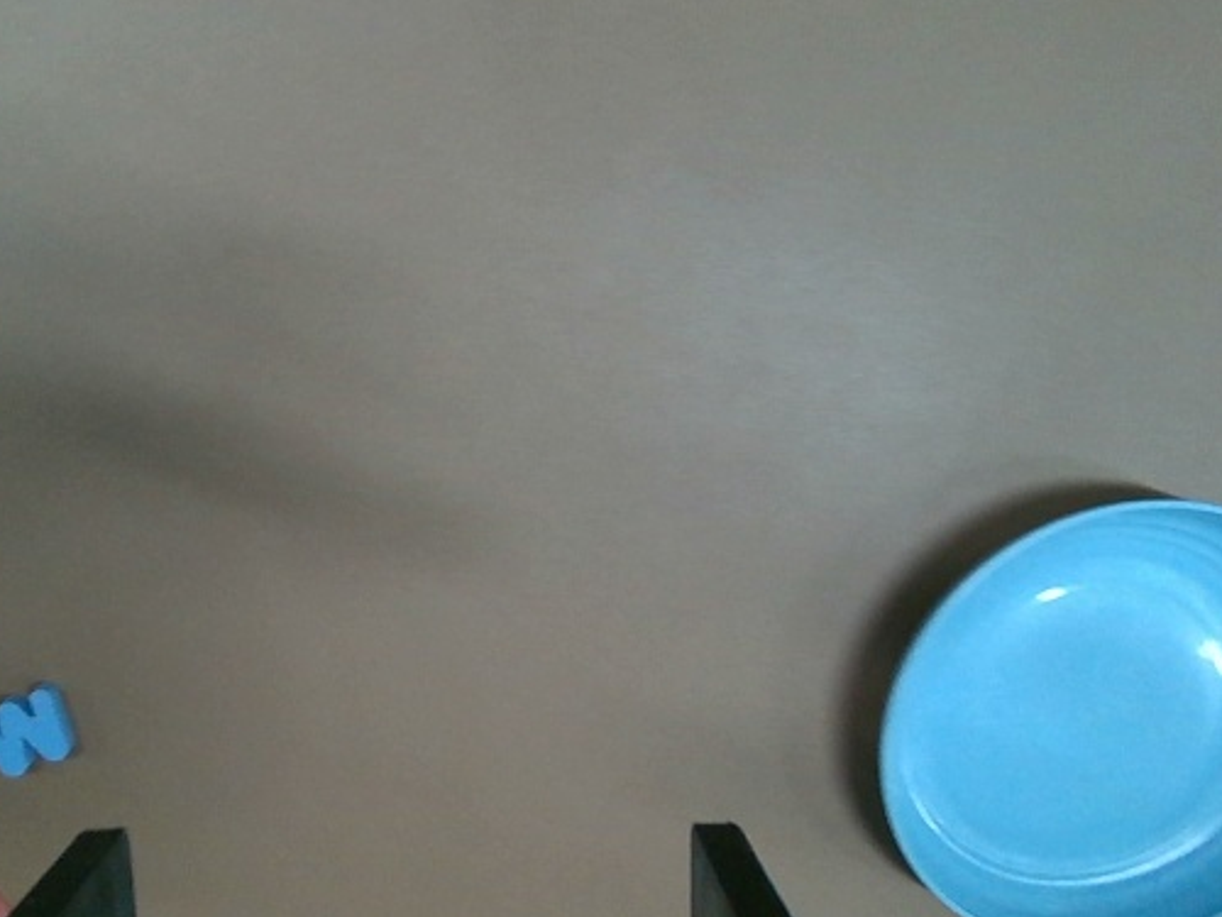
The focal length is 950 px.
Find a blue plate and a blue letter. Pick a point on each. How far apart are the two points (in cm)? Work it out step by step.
Blue plate: pixel (1066, 759), depth: about 40.5 cm
Blue letter: pixel (23, 729), depth: about 38.8 cm
Difference across the image: about 44.2 cm
Depth difference = 40.5 - 38.8 = 1.7 cm
Straight-line distance = sqrt(difference across the image^2 + depth difference^2) = sqrt(44.2^2 + 1.7^2) = 44.2 cm
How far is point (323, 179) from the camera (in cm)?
35.0
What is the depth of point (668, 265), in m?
0.360
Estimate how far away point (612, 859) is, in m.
0.415
